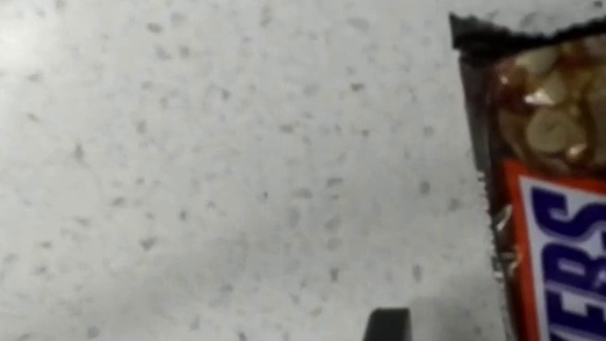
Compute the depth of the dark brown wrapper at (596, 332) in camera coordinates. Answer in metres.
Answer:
I'd estimate 0.141 metres.
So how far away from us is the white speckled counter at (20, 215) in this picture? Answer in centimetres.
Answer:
That's 18.5 centimetres.
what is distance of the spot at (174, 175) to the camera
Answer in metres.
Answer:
0.176 metres or so.
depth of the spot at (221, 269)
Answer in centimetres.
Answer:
That's 17.7 centimetres.
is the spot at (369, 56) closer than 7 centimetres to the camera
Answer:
no
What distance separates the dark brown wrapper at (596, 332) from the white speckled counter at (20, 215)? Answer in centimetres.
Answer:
Estimated: 11.6 centimetres.
